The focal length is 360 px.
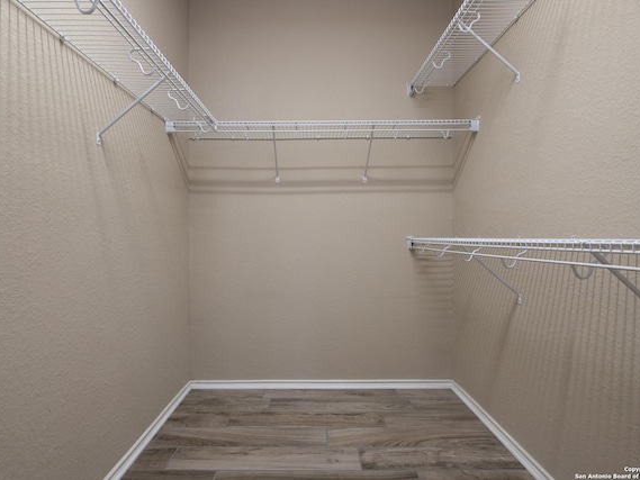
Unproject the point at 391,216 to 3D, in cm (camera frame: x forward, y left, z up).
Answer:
(228, -46, 15)

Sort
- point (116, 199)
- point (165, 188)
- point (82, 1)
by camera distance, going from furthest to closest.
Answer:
point (165, 188) → point (116, 199) → point (82, 1)

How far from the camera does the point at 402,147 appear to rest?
2.29 metres

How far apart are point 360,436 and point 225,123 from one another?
175cm

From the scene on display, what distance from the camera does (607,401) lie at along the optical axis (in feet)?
3.78

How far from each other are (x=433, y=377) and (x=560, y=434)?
98cm

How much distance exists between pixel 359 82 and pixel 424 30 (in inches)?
20.8

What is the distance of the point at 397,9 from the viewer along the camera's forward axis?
7.46ft

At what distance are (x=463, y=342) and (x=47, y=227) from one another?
2.10 meters

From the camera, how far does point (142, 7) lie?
5.35 feet

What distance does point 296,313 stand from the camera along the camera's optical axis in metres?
2.26

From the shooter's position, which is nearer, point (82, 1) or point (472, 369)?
point (82, 1)

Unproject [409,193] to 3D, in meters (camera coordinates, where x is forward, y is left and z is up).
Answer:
(2.29, -0.57, 0.29)

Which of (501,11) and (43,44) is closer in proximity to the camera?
(43,44)

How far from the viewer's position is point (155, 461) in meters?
1.53

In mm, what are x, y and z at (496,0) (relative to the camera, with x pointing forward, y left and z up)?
(1481, -723, 984)

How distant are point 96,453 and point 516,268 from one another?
1.86 meters

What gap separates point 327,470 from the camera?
4.90 ft

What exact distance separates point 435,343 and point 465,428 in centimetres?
56

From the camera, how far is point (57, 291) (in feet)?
3.59

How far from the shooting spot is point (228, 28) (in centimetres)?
225

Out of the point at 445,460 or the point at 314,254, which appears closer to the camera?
the point at 445,460

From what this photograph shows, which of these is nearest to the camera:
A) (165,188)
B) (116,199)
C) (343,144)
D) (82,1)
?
(82,1)
